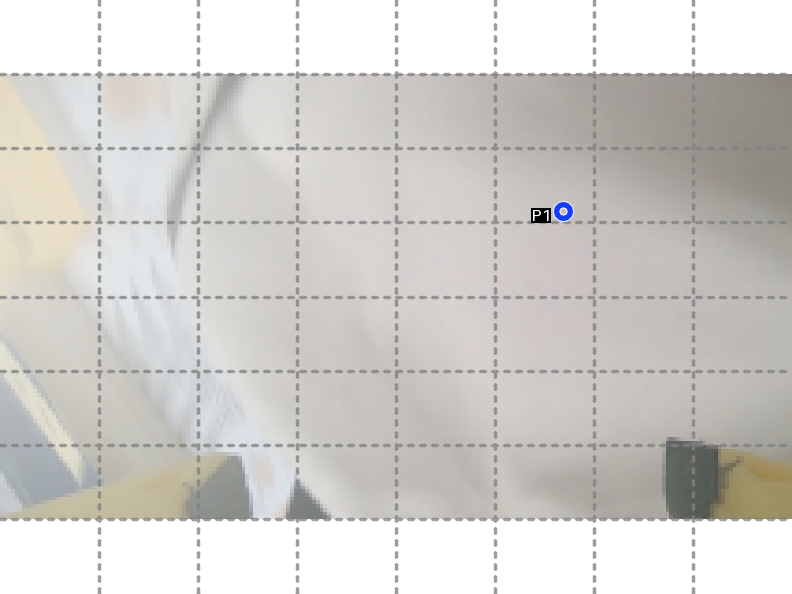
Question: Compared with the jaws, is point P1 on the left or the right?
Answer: Right.

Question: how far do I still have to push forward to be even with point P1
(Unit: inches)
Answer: 4.2 inches.

